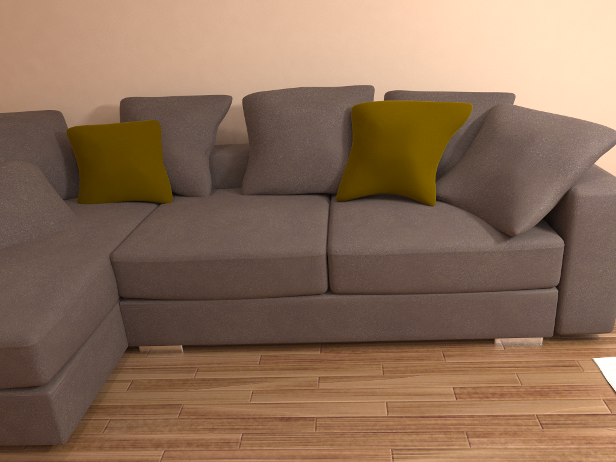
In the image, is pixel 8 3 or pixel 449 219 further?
pixel 8 3

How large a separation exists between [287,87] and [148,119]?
919 millimetres

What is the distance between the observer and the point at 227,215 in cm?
271

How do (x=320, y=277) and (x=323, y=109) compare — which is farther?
(x=323, y=109)

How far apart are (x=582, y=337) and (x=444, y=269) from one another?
2.62 ft

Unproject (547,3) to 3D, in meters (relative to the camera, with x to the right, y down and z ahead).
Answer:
(1.45, -1.38, 3.23)

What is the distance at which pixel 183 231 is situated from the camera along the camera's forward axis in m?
2.58

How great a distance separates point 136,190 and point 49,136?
67cm

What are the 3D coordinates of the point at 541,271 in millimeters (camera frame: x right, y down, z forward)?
(1018, 177, 2324)

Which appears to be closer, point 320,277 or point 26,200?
point 320,277

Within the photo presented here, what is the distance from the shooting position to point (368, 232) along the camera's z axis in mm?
2447

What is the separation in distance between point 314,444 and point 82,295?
110 cm

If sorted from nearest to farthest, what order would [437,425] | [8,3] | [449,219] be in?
[437,425] < [449,219] < [8,3]

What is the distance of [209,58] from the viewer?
137 inches

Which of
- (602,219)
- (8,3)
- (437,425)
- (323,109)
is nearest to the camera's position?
(437,425)

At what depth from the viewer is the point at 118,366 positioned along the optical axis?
256cm

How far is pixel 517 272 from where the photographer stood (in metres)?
2.33

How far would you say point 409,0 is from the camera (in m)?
3.27

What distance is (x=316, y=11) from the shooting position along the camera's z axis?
10.9 feet

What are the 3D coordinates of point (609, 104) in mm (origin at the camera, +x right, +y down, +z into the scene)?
(1941, -815, 3433)

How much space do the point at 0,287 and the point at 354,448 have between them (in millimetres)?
1522

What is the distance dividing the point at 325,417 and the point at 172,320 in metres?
0.87

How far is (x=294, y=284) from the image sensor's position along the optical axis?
242 centimetres
